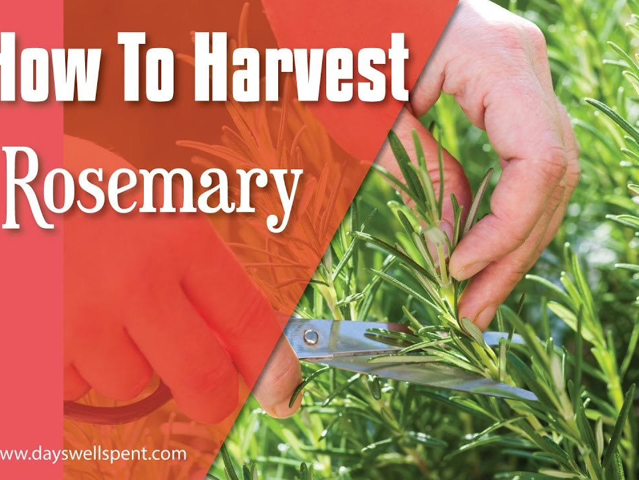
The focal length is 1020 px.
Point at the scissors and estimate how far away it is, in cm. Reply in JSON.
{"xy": [337, 355], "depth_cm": 42.8}
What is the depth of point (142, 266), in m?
0.411
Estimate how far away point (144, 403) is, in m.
0.442
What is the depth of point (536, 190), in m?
0.416
